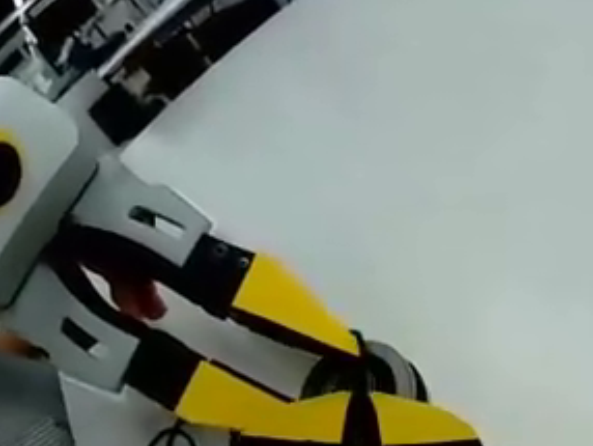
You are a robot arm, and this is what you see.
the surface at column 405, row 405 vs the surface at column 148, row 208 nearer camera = surface at column 405, row 405
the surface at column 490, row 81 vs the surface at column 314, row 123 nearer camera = surface at column 490, row 81
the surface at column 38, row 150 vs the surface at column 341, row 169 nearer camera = surface at column 38, row 150
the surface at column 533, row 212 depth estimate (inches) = 6.3
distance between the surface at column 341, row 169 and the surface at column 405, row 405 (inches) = 7.0
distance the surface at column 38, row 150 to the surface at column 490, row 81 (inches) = 9.3
